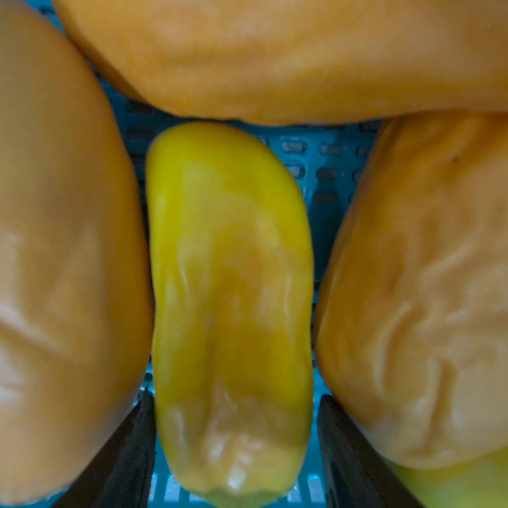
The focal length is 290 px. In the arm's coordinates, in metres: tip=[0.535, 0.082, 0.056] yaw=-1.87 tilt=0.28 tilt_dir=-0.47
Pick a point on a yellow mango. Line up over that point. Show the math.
Yellow mango: pixel (230, 235)
Going straight down, the gripper lands at: (239, 410)
Error right in the picture: about -0.003 m
Error up in the picture: about 0.057 m
Picture right, in the arm's axes = (cos(yaw), sin(yaw)) = (cos(-1.87), sin(-1.87)) = (-0.295, -0.956)
Picture up, in the arm's axes = (-sin(yaw), cos(yaw)) = (0.956, -0.295)
Move = error right * picture right + error up * picture up = -0.003 * (-0.295, -0.956) + 0.057 * (0.956, -0.295) = (0.055, -0.014) m
New position = tip + move = (0.535, 0.082) + (0.055, -0.014) = (0.590, 0.068) m
Length of the move = sqrt(0.055^2 + (-0.014)^2) = 0.057 m
Lined up already (within 0.02 m)? 0.057 >= 0.02, so no
